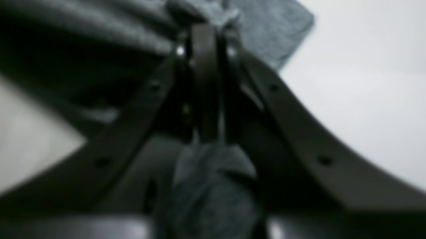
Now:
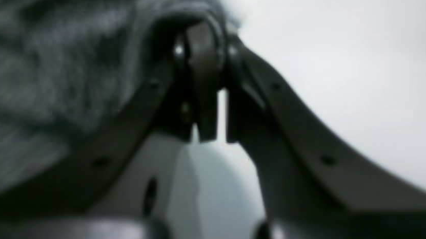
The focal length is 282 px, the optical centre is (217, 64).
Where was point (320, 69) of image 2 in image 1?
[362, 90]
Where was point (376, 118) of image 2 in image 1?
[420, 139]
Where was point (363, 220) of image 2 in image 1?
on the gripper
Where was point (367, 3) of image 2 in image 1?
[405, 24]
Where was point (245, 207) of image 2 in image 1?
hidden
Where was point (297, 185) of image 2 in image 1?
on the gripper
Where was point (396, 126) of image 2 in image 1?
out of view
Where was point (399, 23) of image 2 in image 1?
out of view
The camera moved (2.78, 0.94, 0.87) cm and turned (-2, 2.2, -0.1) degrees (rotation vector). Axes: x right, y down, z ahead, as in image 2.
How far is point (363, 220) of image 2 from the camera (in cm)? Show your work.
Same point in image 1: it moves with the camera, so can't triangulate
Depth by eye ≈ 3.9 cm
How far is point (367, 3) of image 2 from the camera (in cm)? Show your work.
Same point in image 1: (405, 24)
Lens distortion: small
Corrected for the turn = (405, 24) rotated by (2, -2.2, 0.1) degrees = (391, 15)
Disparity in x = 391 - 367 = 24 px
Pixels from centre = 391 - 217 = 174 px
Depth = (focal length * move right - pixels from centre * move ahead) / disparity = (282 * 2.78 - 174 * 0.87) / 24 = (783.96 - 151.38) / 24 = 632.58 / 24 = 26.4 cm
